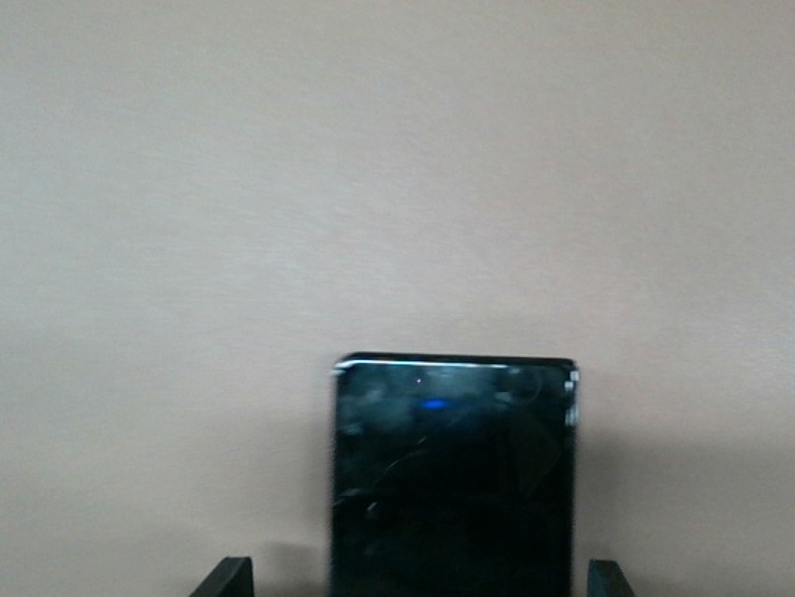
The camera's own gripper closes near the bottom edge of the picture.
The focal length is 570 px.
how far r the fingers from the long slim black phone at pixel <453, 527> 0.020 metres
